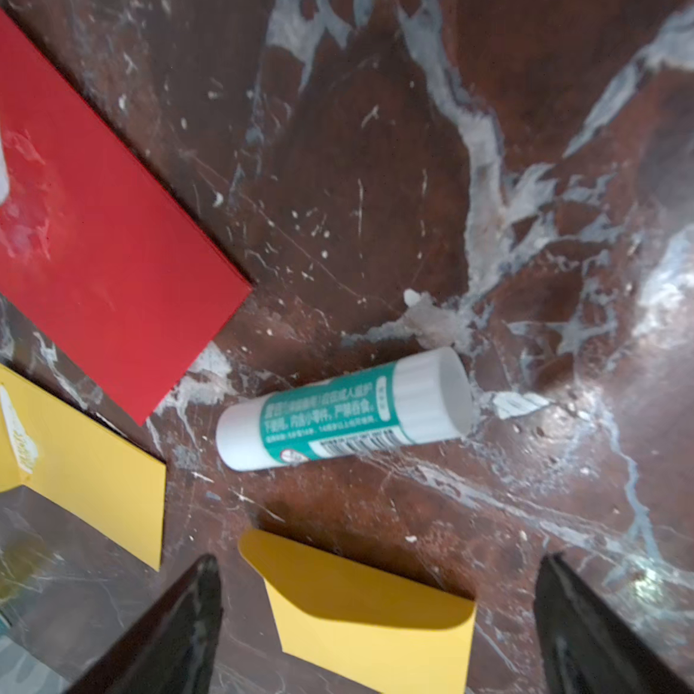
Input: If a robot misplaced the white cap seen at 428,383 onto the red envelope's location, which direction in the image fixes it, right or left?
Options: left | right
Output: right
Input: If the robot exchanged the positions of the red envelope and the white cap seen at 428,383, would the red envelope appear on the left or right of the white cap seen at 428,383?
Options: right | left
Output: right
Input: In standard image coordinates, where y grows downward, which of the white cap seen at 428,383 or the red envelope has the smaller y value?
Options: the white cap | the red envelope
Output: the red envelope
